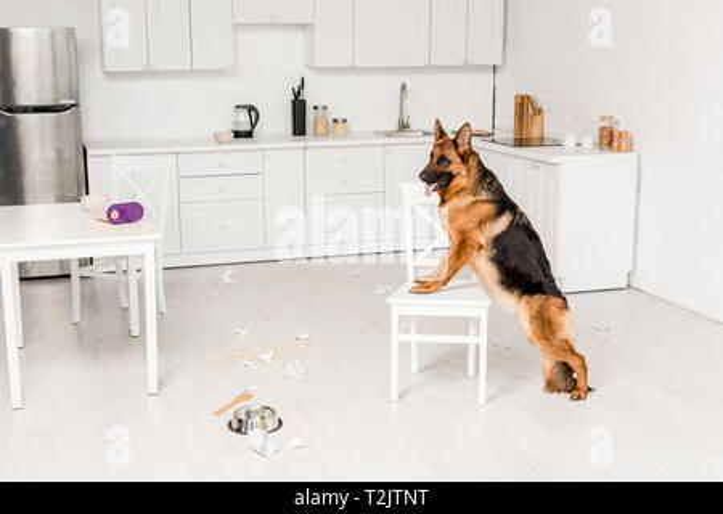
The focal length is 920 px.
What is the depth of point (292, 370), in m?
4.29
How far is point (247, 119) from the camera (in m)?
6.63
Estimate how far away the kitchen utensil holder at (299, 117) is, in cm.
677.3
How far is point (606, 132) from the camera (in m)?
5.81
